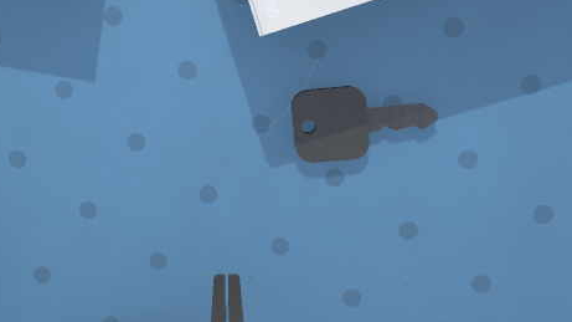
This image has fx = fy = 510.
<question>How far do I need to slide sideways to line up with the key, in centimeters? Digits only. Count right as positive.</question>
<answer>3.4</answer>
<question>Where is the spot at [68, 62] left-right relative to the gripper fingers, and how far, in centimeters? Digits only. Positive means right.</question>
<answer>-4.7</answer>
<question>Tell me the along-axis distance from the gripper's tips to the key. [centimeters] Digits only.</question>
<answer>2.0</answer>
